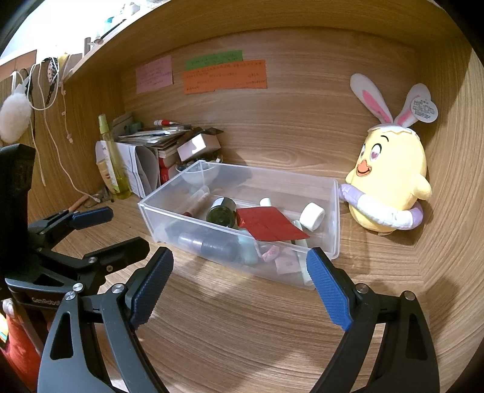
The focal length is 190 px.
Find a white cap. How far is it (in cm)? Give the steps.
Position in the image: (313, 213)
Opposite edges: (305, 227), (319, 205)
Size in pixels = sqrt((319 - 305)^2 + (227 - 205)^2) = 26 px
Physical size ≈ 3.9 cm
Depth = focal length * physical size / size in pixels = 190 * 3.9 / 26 = 28.5 cm
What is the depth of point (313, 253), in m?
0.105
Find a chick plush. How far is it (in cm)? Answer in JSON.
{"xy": [387, 180], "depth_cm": 19.4}
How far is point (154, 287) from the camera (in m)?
0.080
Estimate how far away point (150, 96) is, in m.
0.431
